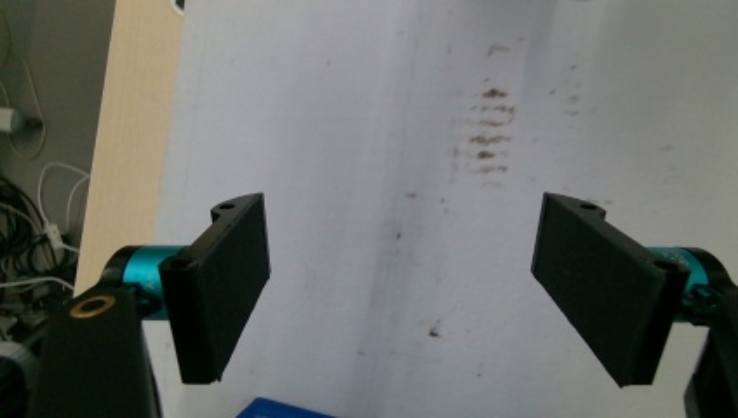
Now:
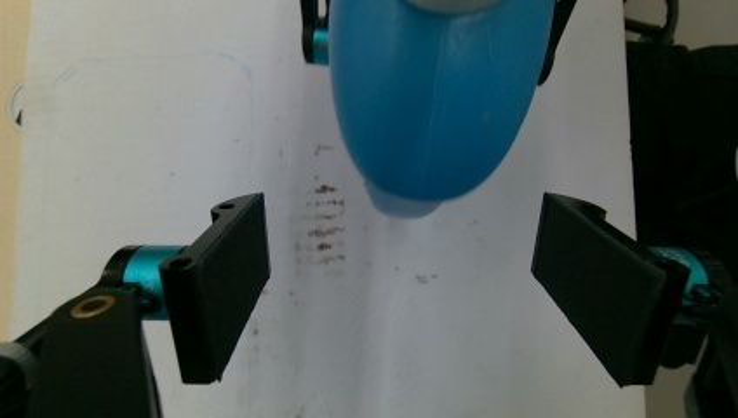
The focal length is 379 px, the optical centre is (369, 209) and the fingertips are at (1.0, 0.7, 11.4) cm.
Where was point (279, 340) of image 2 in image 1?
[423, 247]
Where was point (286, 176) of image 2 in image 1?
[452, 75]
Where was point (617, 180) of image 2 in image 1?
out of view
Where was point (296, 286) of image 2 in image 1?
[449, 193]
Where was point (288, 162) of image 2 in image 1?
[455, 60]
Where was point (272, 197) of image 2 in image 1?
[431, 97]
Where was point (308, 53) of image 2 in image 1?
out of view
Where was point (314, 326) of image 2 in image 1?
[463, 237]
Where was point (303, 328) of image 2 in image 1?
[451, 238]
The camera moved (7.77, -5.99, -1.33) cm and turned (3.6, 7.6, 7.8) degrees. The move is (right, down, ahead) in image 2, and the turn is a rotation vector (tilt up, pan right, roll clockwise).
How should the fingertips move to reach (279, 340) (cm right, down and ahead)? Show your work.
Same point in image 1: (423, 247)
Lens distortion: small
Corrected for the turn = (423, 247) rotated by (-3.6, -7.6, -7.8) degrees = (379, 266)
Shift in x = 379 - 279 = 100 px
Pixels from centre = 379 - 369 = 10 px
Depth = (focal length · move right - pixels from centre · move ahead) / shift = (379 · 7.77 - 10 · (-1.33)) / 100 = (2944.83 - (-13.3)) / 100 = 2958.13 / 100 = 29.6 cm
Right of the camera = (x - centre x) · depth / focal length = (279 - 369) · 29.6 / 379 = -7.0 cm
Down from the camera = (y - centre y) · depth / focal length = (340 - 209) · 29.6 / 379 = 10.2 cm
Offset = (right, down, depth) - fingertips = (-7.0, 10.2, 29.6) - (1.0, 0.7, 11.4) = (-8.0, 9.5, 18.2) cm
Between the fingers? no
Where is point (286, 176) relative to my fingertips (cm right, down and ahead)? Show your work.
Same point in image 1: (452, 75)
Lens distortion: small
Corrected for the turn = (452, 75) rotated by (-3.6, -7.6, -7.8) degrees = (383, 97)
Shift in x = 383 - 286 = 97 px
Pixels from centre = 383 - 369 = 14 px
Depth = (focal length · move right - pixels from centre · move ahead) / shift = (379 · 7.77 - 14 · (-1.33)) / 97 = (2944.83 - (-18.62)) / 97 = 2963.45 / 97 = 30.6 cm
Right of the camera = (x - centre x) · depth / focal length = (286 - 369) · 30.6 / 379 = -6.7 cm
Down from the camera = (y - centre y) · depth / focal length = (176 - 209) · 30.6 / 379 = -2.7 cm
Offset = (right, down, depth) - fingertips = (-6.7, -2.7, 30.6) - (1.0, 0.7, 11.4) = (-7.7, -3.4, 19.2) cm
Between the fingers? no
